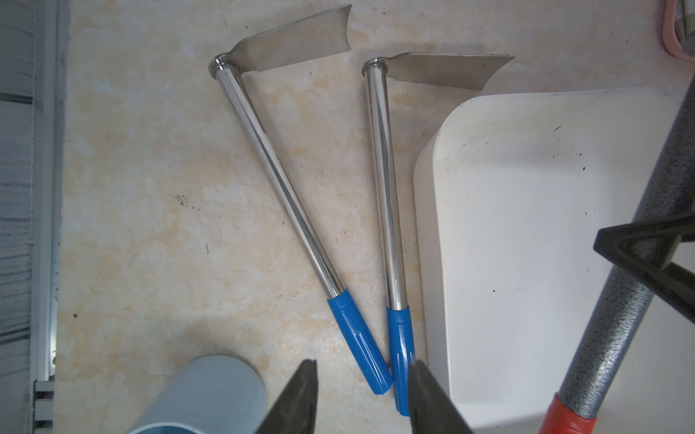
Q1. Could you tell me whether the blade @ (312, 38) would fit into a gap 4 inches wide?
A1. yes

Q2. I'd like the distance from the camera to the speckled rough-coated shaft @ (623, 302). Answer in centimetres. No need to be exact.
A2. 15 centimetres

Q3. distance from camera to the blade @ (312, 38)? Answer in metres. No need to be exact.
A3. 0.23 metres

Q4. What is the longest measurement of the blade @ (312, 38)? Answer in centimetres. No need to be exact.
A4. 11 centimetres

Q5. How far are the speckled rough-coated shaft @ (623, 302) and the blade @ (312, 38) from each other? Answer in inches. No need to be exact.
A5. 12 inches

